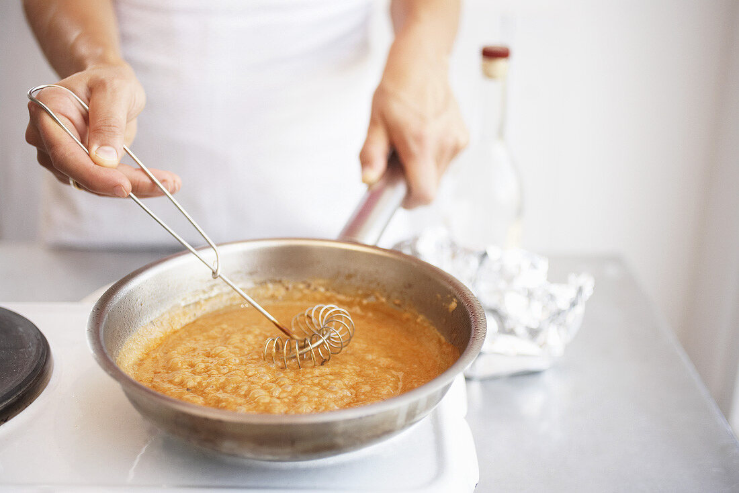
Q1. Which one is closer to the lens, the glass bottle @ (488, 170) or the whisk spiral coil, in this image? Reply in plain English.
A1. The whisk spiral coil is closer to the camera.

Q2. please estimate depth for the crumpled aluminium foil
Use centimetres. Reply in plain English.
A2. It's roughly 77.0 centimeters from the lens.

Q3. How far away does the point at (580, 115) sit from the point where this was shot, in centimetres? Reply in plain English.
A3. Estimated at 137.4 centimeters.

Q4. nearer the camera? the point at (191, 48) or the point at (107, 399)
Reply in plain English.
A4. The point at (107, 399) is the nearer one.

